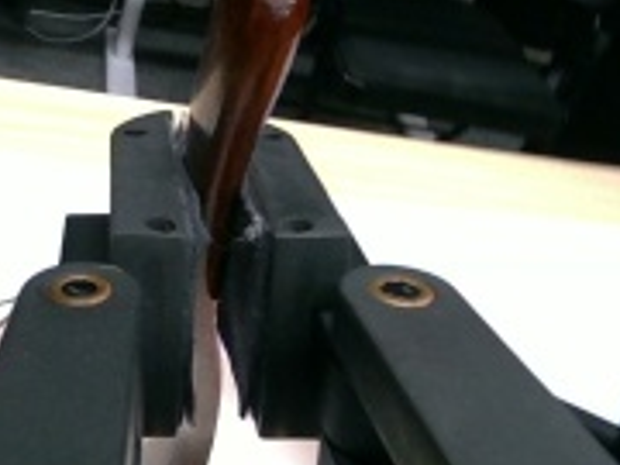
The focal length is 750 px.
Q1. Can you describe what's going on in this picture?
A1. A robot gripper is seen from close up, with a slender, glossy item between its two padded jaws. Beneath it is a pale, brightly lit surface with a light wood-toned edge, and the background beyond is dark and cluttered.

Q2. Length of the straight line joining the spot at pixel (118, 277) and the spot seen at (239, 77)? Reply in plain English.
A2. 2.5cm

Q3. please estimate depth for the spot seen at (239, 77)
Reply in plain English.
A3. It's 8.1cm away.

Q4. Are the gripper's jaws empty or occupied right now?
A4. Occupied

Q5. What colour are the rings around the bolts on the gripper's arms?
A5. Brassy gold

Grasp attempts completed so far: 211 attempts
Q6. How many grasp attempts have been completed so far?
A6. So far, 211 grasp attempts have been completed.

